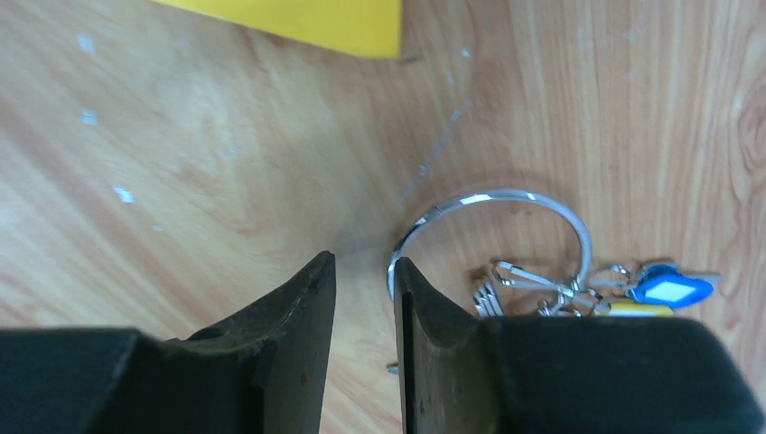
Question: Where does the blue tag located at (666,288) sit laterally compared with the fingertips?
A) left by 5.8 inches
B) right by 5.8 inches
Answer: B)

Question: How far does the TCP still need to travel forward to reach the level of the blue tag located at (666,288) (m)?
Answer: 0.011 meters

